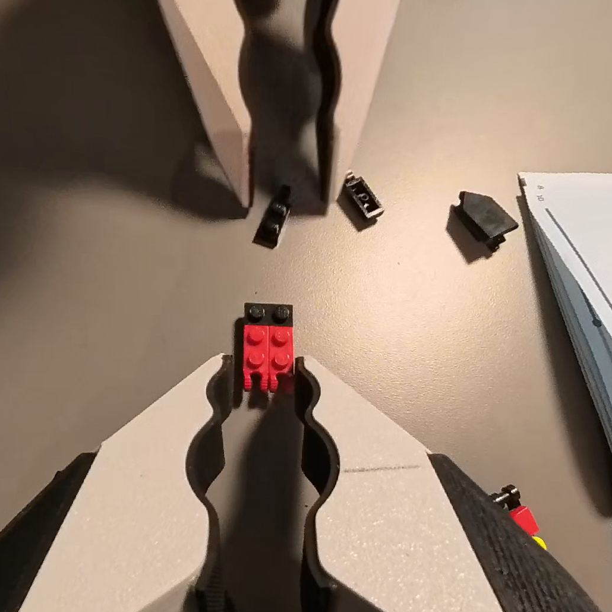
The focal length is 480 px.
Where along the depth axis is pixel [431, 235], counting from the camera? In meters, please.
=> 0.193 meters.
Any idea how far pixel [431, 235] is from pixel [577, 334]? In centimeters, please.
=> 6.1 centimeters.
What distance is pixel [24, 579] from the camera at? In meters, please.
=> 0.060 meters.
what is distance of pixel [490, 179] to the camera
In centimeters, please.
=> 21.2 centimeters.
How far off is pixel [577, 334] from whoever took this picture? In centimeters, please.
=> 17.5 centimeters.
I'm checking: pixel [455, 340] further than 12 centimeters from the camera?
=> Yes.
